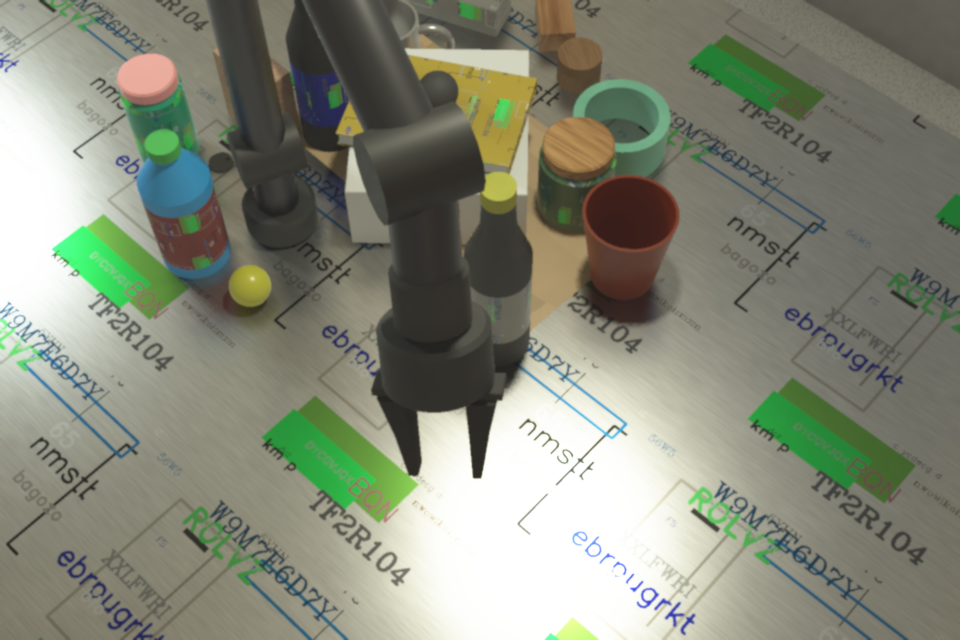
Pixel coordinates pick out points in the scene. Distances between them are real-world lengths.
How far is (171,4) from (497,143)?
1.581 ft

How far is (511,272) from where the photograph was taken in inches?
43.80

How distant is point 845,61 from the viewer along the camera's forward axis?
102.93 inches

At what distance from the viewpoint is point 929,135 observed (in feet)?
4.530

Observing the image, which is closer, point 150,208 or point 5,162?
point 150,208

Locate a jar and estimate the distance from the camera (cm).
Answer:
(156, 101), 127.5 cm

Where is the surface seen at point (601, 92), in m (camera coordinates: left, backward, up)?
(-0.125, -1.356, 0.235)

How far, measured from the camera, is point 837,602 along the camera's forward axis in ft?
3.621

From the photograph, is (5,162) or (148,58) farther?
(5,162)

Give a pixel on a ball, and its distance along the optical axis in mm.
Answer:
(249, 285), 1241 mm

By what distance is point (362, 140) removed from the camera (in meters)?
0.734

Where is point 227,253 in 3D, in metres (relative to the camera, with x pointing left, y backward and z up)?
(0.249, -1.298, 0.066)

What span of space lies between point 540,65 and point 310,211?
325mm

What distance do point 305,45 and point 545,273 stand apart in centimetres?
31.8

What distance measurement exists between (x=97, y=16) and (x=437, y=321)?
87.7 cm

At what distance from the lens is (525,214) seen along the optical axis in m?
1.265

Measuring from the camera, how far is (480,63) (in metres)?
1.332

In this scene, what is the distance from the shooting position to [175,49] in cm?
145.9

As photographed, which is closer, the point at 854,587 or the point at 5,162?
the point at 854,587
